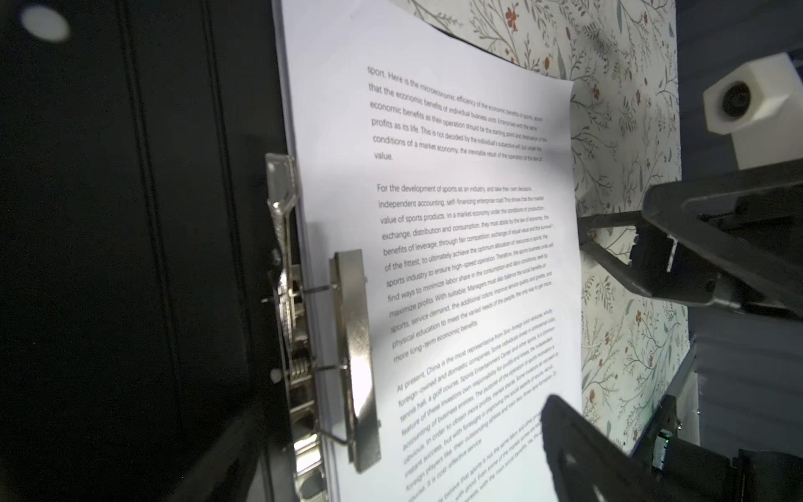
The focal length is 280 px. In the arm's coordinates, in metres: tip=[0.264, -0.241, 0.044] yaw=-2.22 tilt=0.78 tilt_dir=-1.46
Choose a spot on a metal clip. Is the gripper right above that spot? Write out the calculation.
Metal clip: at (351, 347)
Spot straight below the gripper: (378, 398)
Offset right in the picture ≈ -0.012 m
Offset up in the picture ≈ 0.020 m
Picture right, in the arm's axes = (cos(yaw), sin(yaw)) = (cos(-2.22), sin(-2.22)) = (-0.605, -0.797)
Picture up, in the arm's axes = (-sin(yaw), cos(yaw)) = (0.797, -0.605)
Move = offset right × picture right + offset up × picture up = -0.012 × (-0.605, -0.797) + 0.020 × (0.797, -0.605) = (0.023, -0.003) m
Target = tip + move = (0.264, -0.241) + (0.023, -0.003) = (0.287, -0.244) m
Distance to move = √(0.023² + (-0.003)²) = 0.023 m
Lined up (within 0.02 m)? 0.023 ≥ 0.02, so no
